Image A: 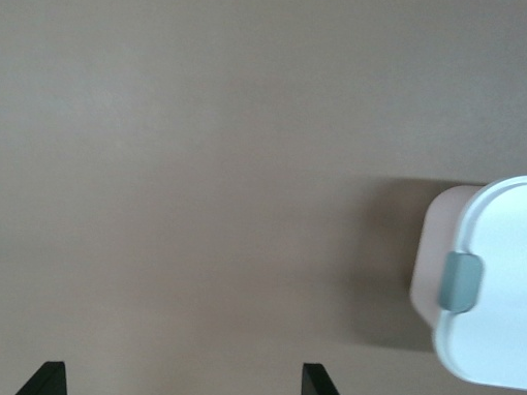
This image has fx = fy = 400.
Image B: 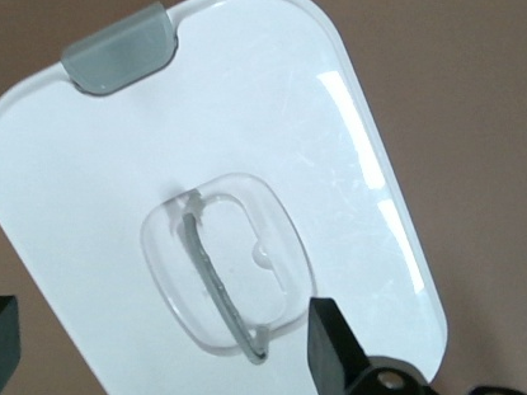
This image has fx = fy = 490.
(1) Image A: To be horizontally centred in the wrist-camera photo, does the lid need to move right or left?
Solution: Left
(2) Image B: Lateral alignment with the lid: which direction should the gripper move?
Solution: Left
